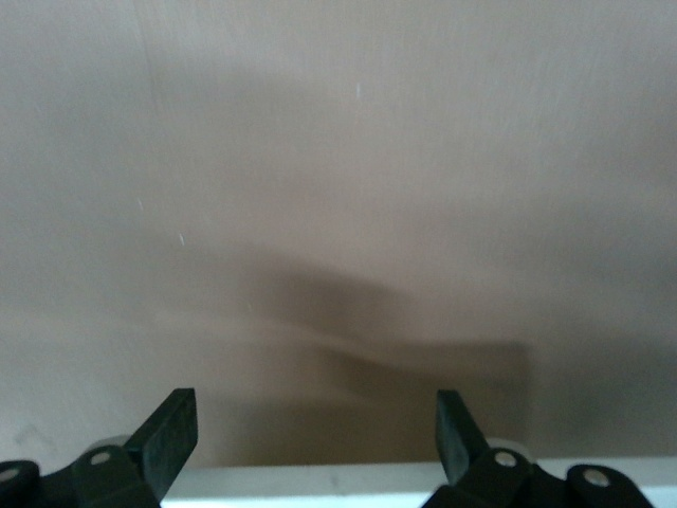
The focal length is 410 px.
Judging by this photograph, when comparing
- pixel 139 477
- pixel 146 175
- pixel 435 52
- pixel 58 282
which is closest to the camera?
pixel 139 477

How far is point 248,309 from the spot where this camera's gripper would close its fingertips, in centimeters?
7.2

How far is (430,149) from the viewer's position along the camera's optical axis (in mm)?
182

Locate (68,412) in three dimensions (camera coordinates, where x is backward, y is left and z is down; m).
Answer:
(-0.244, 0.164, 0.092)

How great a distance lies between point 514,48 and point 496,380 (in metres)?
0.162

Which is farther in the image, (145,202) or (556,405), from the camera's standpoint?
(556,405)

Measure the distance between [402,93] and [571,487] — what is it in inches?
5.91

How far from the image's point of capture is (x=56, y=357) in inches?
9.08

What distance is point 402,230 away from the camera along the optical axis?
195 millimetres

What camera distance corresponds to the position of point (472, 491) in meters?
0.088

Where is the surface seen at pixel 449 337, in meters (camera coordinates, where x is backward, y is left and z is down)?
(-0.213, -0.056, 0.041)

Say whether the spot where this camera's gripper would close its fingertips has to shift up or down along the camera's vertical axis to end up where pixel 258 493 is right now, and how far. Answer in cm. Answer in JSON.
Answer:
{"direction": "down", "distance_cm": 3.1}

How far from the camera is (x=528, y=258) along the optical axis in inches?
7.74

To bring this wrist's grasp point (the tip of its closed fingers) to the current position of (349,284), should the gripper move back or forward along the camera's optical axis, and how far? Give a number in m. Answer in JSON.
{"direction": "forward", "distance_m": 0.042}

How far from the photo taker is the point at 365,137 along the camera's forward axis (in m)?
0.182

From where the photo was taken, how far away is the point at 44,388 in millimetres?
239

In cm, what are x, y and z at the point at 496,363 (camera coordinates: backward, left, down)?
(-21.7, -8.2, 5.6)

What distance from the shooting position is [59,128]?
0.188 meters

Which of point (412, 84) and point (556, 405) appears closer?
point (412, 84)

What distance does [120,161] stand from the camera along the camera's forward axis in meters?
0.191

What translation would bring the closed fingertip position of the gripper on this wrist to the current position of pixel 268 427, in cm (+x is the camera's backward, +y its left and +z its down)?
(-7.6, 3.3, 3.7)

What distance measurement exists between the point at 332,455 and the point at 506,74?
22.1cm

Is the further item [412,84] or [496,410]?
[496,410]

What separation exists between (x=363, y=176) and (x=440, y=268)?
0.059 meters

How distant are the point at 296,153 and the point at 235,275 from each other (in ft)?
0.226

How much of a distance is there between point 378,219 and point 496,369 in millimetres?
105

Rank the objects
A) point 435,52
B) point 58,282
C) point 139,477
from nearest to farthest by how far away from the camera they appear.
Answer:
point 139,477 < point 435,52 < point 58,282
